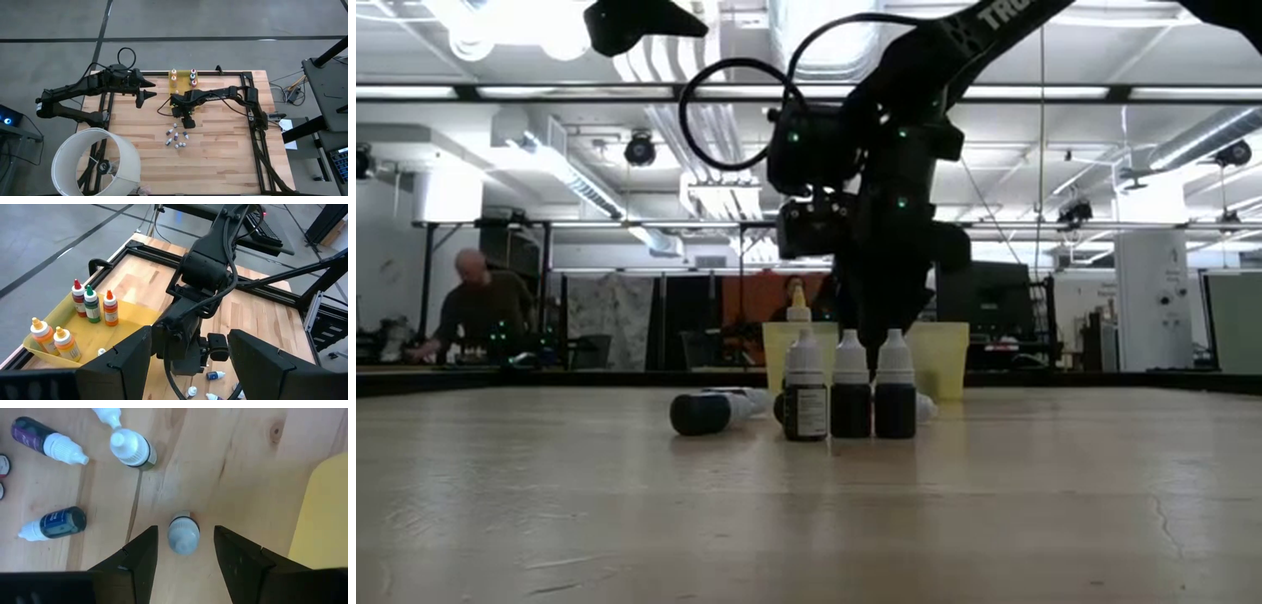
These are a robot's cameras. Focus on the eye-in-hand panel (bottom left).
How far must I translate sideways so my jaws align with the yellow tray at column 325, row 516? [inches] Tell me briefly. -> Around 3.6 in to the right.
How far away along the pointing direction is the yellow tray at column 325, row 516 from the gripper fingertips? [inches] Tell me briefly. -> 0.5 in ahead.
